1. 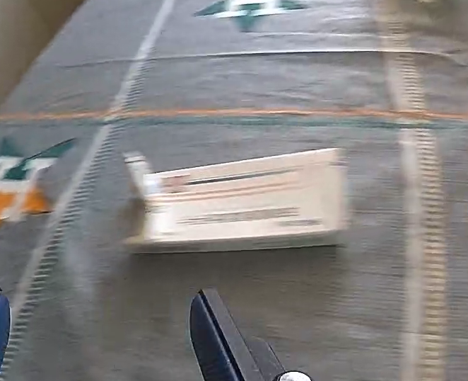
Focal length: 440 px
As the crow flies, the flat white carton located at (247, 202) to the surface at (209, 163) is 52 millimetres.
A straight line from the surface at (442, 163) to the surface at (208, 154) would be 142 millimetres long.
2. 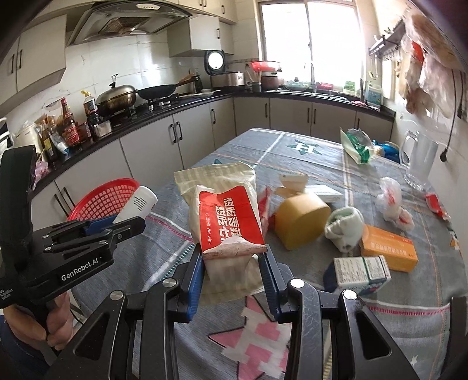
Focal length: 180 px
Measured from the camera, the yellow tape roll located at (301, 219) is 187 millimetres away.
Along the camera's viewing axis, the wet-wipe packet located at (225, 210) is 130 millimetres out.
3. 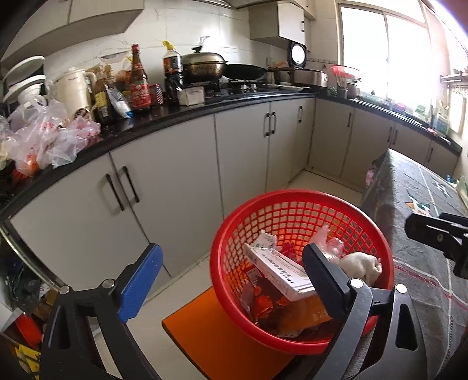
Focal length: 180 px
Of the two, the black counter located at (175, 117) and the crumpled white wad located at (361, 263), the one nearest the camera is the crumpled white wad.
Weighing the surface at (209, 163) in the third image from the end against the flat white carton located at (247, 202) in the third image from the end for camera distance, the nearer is the flat white carton located at (247, 202) in the third image from the end.
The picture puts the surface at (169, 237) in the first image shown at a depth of 212 millimetres.
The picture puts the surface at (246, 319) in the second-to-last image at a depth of 154 millimetres.
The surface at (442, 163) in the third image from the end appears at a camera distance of 227 millimetres.
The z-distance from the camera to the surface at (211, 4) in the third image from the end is 391 millimetres.
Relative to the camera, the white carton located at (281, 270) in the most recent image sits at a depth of 170 millimetres.
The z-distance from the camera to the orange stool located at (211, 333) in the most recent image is 234 millimetres.
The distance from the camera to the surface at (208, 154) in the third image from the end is 267 millimetres.
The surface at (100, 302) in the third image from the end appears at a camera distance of 211 millimetres.
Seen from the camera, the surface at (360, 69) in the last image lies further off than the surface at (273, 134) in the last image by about 202 millimetres.
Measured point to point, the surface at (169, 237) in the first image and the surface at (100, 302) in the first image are 50 millimetres apart.
